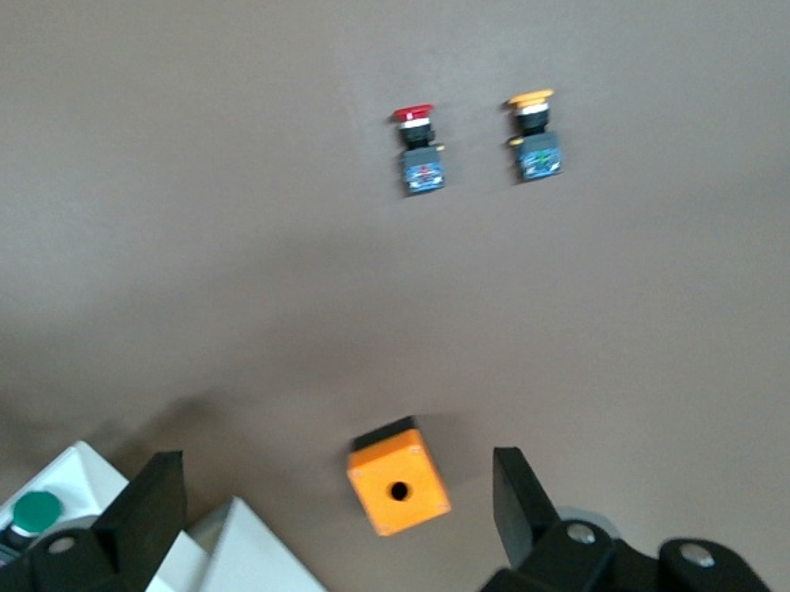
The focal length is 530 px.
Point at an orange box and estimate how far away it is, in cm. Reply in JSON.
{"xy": [395, 479], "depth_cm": 49.6}
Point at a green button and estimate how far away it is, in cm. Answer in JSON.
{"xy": [36, 511], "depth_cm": 44.3}
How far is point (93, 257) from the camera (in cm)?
52.2
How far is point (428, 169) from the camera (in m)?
0.480
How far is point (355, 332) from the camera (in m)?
0.536
